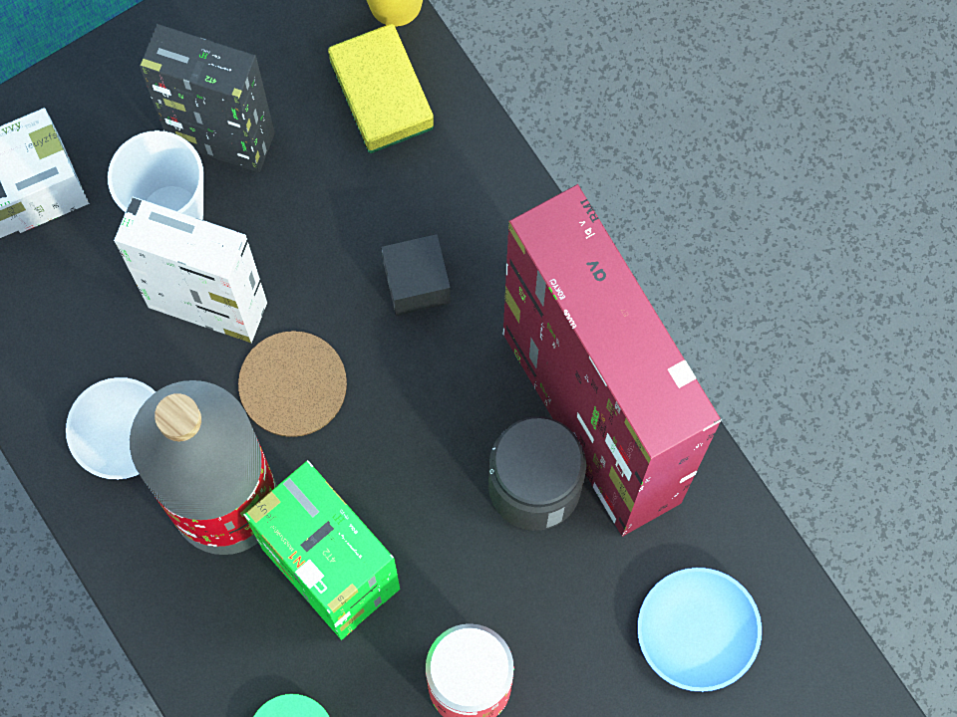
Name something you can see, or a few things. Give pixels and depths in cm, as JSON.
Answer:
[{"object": "bowl", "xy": [699, 629], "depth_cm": 180.5}]

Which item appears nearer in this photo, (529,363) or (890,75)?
(529,363)

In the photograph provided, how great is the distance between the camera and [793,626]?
1.810 meters

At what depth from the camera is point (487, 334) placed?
6.137 ft

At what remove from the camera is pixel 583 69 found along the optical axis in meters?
2.774

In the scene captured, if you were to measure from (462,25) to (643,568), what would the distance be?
1140mm

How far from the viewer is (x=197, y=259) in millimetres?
1690

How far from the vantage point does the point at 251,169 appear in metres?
1.903

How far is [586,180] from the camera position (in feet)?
8.980

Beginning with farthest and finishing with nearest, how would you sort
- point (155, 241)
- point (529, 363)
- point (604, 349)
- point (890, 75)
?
point (890, 75) → point (529, 363) → point (155, 241) → point (604, 349)

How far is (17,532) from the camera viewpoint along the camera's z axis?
2.626 meters

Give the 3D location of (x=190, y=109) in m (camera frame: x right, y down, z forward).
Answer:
(-0.230, -0.200, 1.801)

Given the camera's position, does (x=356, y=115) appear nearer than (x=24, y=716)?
Yes

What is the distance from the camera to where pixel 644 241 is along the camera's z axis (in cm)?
271.8

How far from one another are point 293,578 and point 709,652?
13.42 inches

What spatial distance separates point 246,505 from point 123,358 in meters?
0.239

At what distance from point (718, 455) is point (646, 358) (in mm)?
316

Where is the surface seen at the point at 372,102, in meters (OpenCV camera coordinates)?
(-0.089, -0.216, 1.889)
